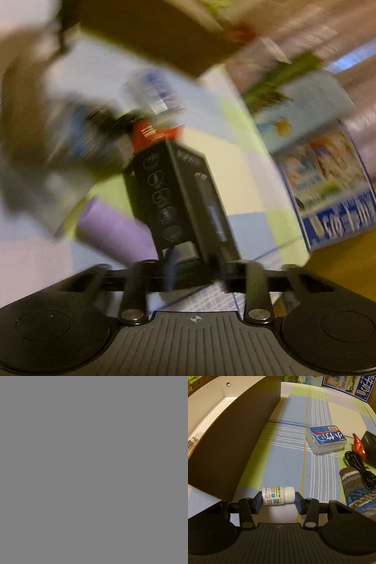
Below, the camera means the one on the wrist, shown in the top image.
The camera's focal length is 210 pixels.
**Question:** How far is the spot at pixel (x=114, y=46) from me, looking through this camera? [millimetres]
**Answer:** Roughly 266 millimetres.

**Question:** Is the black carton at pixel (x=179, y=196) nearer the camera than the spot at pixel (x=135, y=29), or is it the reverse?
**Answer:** the black carton at pixel (x=179, y=196)

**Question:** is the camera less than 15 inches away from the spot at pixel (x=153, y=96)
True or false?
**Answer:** True.

